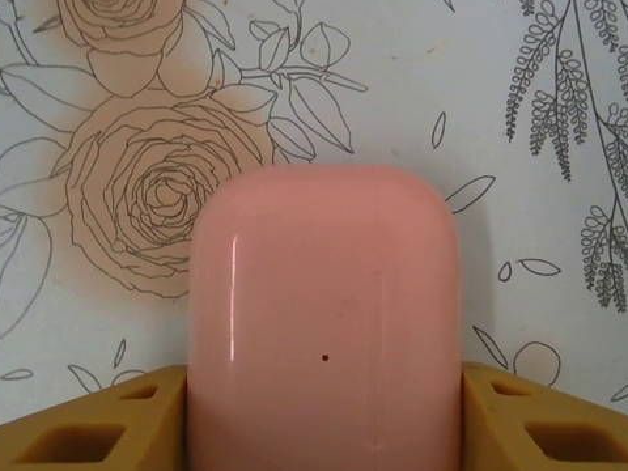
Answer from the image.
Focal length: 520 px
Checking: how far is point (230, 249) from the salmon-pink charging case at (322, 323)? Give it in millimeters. 18
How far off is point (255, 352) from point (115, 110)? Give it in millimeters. 55
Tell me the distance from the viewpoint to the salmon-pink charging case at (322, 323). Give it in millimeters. 78
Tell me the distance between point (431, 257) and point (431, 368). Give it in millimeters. 17
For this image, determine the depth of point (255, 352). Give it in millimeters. 79
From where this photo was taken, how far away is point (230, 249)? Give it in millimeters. 79
